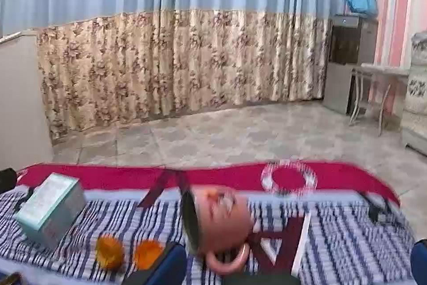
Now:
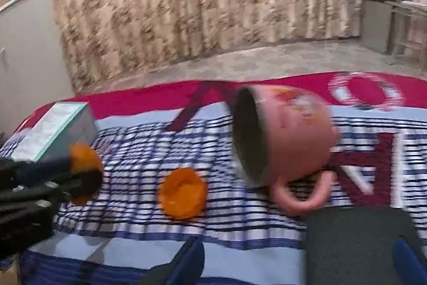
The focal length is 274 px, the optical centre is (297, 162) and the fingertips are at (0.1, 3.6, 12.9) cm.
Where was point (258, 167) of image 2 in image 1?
[198, 242]
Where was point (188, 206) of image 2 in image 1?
[152, 264]
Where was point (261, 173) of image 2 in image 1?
[198, 247]
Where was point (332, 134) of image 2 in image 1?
[250, 220]
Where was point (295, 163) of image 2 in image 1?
[221, 242]
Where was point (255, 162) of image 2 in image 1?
[196, 238]
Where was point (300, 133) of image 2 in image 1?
[224, 223]
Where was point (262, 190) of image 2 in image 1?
[201, 255]
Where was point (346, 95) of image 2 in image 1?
[271, 184]
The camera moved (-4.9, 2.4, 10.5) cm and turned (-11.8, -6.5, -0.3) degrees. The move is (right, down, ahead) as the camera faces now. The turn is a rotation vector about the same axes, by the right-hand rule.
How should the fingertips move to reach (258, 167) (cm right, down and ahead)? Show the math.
In image 1: (198, 242)
Lens distortion: too large to triangulate
Estimated depth ≈ 20.4 cm
Right of the camera = (x − centre x) × depth ÷ focal length = (258 − 297) × 20.4 ÷ 274 = -2.9 cm
Down from the camera = (y − centre y) × depth ÷ focal length = (167 − 162) × 20.4 ÷ 274 = 0.4 cm
From the fingertips = (right, down, depth) − fingertips = (-2.9, 0.4, 20.4) − (0.1, 3.6, 12.9) = (-3.0, -3.2, 7.5) cm
Would the fingertips close on that exact spot? no
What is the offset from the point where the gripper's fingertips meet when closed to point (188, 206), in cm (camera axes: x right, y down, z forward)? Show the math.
In image 1: (152, 264)
Lens distortion: too large to triangulate
Estimated depth ≈ 19.6 cm
Right of the camera ≈ -8.3 cm
Down from the camera ≈ 3.4 cm
From the fingertips = (right, down, depth) − fingertips = (-8.3, 3.4, 19.6) − (0.1, 3.6, 12.9) = (-8.4, -0.2, 6.7) cm
Would the fingertips close on that exact spot? no
